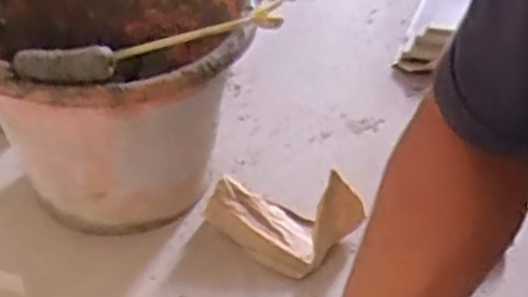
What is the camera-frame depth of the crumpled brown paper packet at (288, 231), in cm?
67.1
